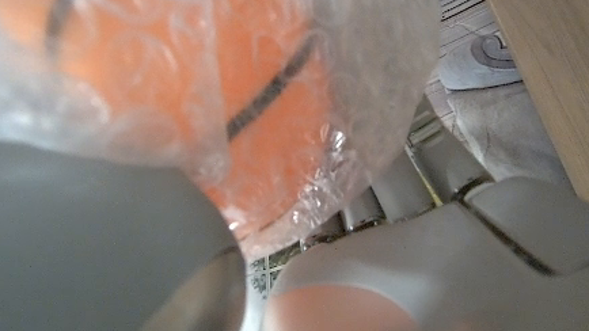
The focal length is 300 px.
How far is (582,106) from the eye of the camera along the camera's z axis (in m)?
0.275

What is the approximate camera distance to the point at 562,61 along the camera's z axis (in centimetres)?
28.8

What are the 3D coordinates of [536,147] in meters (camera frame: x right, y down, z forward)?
(0.326, -0.022, 0.370)

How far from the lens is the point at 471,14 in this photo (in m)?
0.460

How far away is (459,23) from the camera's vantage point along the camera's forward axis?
466 mm

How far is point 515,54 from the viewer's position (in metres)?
0.388

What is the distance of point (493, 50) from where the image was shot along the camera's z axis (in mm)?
430

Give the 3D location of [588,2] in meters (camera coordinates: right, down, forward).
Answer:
(0.259, -0.132, 0.232)

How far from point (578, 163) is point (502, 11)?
217 millimetres

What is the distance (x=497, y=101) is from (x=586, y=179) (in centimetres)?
15.1

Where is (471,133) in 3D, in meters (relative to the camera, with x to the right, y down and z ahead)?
(0.258, -0.043, 0.409)

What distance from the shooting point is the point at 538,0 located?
0.302 meters

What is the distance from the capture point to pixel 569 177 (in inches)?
13.09

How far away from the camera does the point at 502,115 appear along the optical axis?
1.311ft
